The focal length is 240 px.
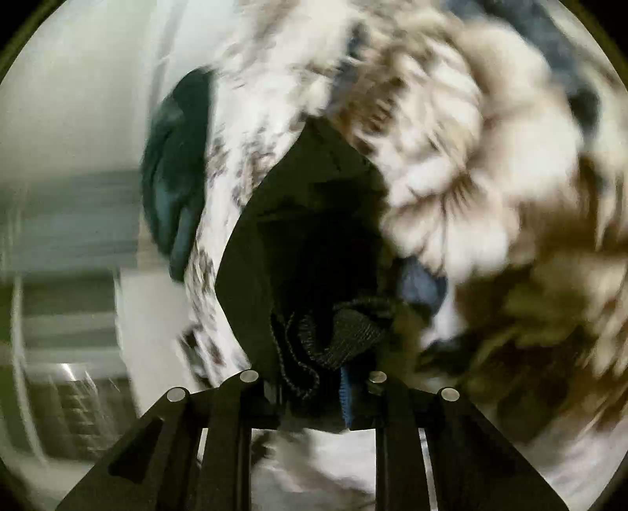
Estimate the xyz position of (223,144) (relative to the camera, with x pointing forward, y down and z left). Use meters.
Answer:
(0.531, -0.306, 0.228)

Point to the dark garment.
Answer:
(309, 235)

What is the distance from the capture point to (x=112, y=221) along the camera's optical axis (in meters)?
1.323

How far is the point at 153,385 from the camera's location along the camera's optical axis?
118.8cm

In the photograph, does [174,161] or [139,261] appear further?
[139,261]

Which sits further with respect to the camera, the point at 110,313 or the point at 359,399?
the point at 110,313

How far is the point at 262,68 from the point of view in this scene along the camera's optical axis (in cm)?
32.2

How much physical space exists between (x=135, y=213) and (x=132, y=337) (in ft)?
2.993

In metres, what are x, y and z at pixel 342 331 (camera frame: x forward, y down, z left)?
(0.095, 0.027, -0.012)

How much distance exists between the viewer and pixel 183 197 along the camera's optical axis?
2.281 feet

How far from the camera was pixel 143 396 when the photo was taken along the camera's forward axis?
1.123m

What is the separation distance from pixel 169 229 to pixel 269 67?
802 millimetres

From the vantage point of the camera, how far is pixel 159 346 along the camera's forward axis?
1315 millimetres

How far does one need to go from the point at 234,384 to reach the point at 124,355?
177.0 cm

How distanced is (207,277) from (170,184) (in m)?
0.337

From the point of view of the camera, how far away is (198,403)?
63 mm

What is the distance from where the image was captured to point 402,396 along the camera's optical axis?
64mm

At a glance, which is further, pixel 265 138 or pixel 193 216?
pixel 193 216
